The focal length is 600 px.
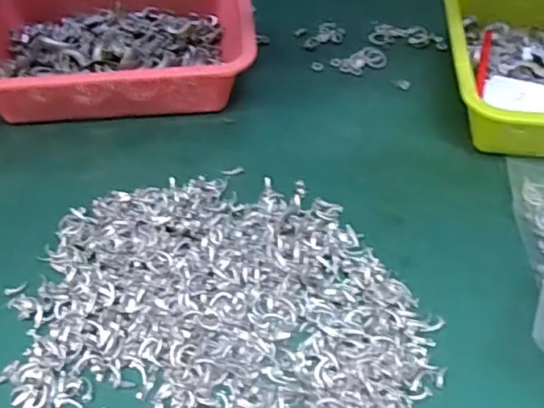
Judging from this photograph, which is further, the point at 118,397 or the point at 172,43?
the point at 172,43

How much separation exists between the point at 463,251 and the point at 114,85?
0.367 m

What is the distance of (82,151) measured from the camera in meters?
0.586

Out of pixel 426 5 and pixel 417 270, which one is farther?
pixel 426 5

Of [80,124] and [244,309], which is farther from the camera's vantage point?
[80,124]

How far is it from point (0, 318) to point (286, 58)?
1.405 feet

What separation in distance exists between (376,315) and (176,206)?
7.47 inches

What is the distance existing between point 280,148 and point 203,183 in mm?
96

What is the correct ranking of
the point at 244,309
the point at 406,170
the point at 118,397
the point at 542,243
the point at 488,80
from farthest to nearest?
the point at 488,80 > the point at 406,170 > the point at 542,243 > the point at 244,309 > the point at 118,397

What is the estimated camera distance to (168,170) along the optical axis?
58.5 cm

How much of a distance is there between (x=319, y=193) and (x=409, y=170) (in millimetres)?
94

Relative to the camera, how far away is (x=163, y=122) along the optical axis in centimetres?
62.8

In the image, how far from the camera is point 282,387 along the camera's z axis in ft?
1.447

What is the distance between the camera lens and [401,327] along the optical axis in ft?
1.560

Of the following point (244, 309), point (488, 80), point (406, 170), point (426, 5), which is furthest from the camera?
point (426, 5)

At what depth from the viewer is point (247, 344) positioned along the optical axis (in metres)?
0.459

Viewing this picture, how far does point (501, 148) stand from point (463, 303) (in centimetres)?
17.8

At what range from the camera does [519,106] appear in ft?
2.018

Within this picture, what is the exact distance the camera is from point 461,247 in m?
0.538

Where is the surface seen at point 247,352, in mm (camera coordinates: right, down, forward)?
(-20, 112, 455)

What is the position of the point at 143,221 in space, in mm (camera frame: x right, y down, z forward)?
(-115, 15, 517)

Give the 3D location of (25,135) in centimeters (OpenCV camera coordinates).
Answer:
(-25.8, -7.1, 59.3)

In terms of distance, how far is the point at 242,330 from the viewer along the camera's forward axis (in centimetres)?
46.6
